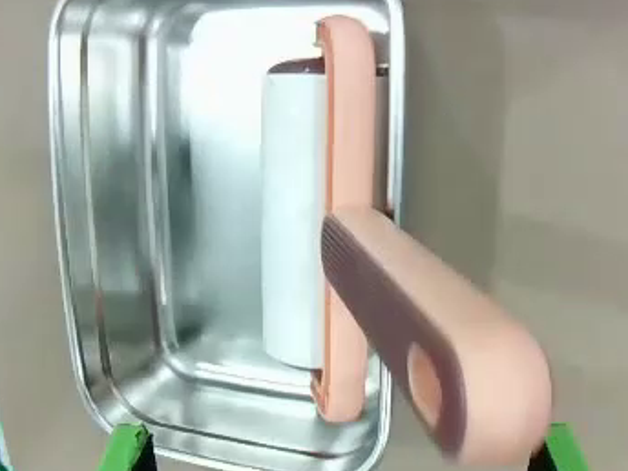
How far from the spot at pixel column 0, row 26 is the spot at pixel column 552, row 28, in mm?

253 millimeters

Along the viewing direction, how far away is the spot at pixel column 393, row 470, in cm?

27.6 centimeters

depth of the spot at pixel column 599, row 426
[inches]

9.5 inches

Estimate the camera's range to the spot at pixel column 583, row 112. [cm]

22.1 centimeters

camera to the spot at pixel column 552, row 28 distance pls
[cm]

21.9 centimeters

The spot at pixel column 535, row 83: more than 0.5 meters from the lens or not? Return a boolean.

false

